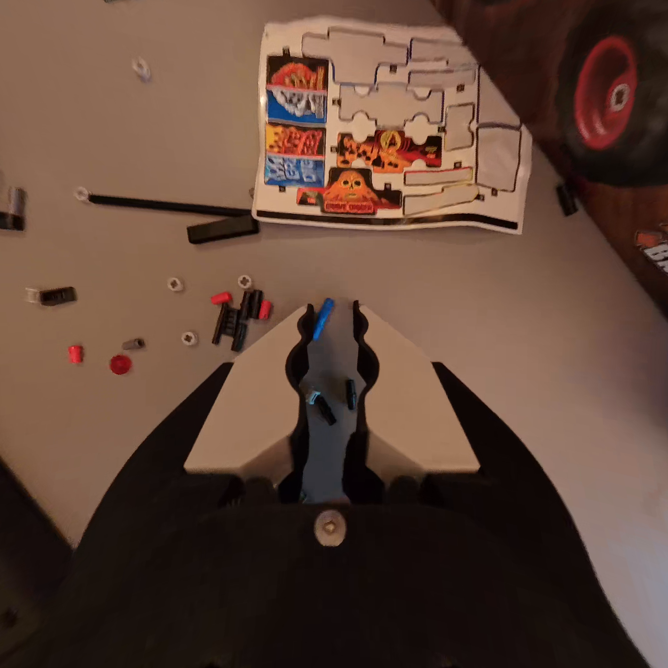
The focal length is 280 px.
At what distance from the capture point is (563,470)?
0.15 m

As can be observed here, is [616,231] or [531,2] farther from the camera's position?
[616,231]

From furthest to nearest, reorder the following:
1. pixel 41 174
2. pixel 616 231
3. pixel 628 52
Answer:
1. pixel 41 174
2. pixel 616 231
3. pixel 628 52

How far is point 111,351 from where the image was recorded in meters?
0.16

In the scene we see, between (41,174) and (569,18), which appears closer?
(569,18)

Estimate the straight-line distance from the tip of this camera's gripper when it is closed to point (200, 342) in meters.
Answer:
0.08

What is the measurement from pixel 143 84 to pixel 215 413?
0.641ft

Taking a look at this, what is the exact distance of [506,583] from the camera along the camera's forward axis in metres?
0.04

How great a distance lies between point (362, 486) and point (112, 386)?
0.15 metres

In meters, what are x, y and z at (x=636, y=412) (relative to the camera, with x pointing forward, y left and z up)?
(0.149, -0.161, -0.042)

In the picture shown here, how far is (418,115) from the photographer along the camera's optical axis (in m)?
0.15

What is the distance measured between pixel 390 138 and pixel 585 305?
0.14m

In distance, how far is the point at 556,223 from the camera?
148 mm

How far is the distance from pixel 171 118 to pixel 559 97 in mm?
194

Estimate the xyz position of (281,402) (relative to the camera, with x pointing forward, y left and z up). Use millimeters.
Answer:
(79, 15, -19)

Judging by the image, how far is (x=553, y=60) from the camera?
0.384 feet

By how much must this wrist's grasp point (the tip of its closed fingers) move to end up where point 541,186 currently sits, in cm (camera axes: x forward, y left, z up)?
(-0.5, -10.9, 6.3)

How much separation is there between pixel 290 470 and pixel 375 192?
0.14 meters

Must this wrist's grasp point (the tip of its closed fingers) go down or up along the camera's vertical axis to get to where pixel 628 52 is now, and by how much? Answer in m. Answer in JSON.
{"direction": "up", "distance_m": 0.082}

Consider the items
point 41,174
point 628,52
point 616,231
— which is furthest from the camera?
point 41,174

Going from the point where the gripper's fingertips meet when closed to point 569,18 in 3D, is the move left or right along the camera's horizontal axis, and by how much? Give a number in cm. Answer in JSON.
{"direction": "right", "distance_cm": 8.7}

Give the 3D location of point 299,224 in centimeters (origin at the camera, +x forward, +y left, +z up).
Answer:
(15.5, 1.9, 6.1)

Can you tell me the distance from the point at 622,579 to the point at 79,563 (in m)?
0.25

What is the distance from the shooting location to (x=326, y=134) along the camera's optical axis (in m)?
0.15

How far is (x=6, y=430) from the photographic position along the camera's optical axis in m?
0.17

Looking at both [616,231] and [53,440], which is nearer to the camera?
[616,231]

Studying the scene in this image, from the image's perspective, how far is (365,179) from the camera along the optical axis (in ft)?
0.49
